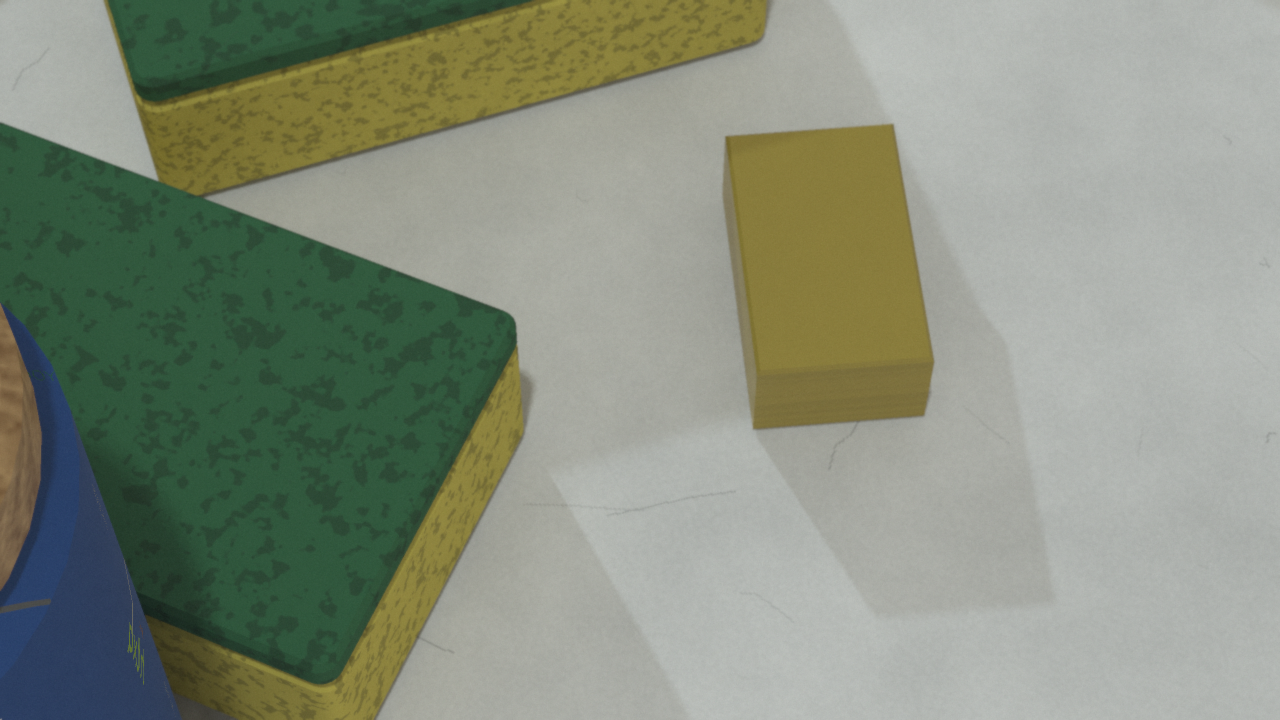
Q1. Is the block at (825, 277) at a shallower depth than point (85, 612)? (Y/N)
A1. N

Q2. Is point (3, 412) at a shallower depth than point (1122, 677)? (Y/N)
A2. Y

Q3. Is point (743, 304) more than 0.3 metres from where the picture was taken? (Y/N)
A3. Y

